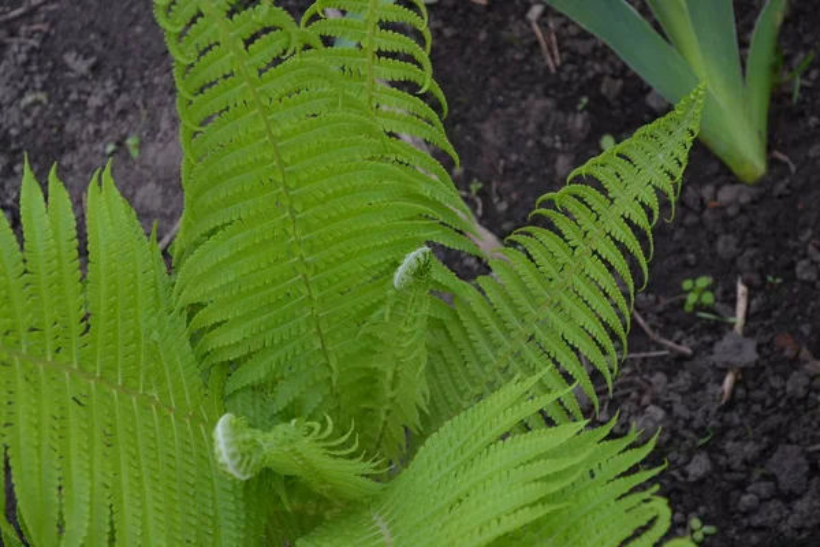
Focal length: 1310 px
Operator: I'd like to know the distance between the arching fern frond located at (562, 278) and the twig on soil located at (740, 331). (Unit: millimeters)
Robot: ~258 mm.
Operator: How big is the twig on soil located at (740, 331) along its longest side? (Unit: millimeters)
Robot: ~92 mm.
